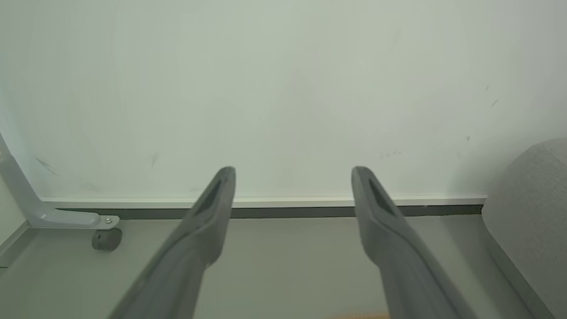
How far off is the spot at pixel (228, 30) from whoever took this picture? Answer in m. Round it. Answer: approx. 0.58 m
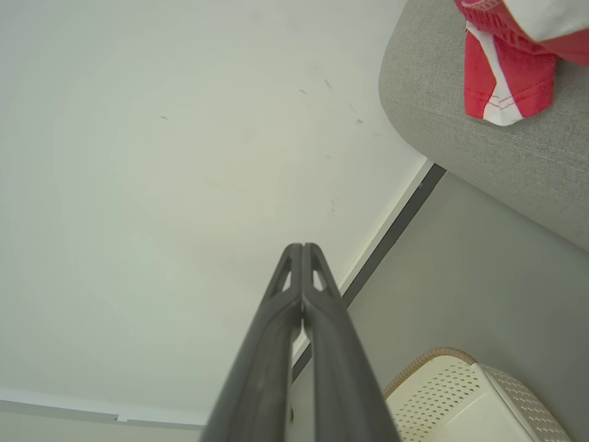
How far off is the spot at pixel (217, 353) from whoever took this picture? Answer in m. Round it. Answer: approx. 0.91 m
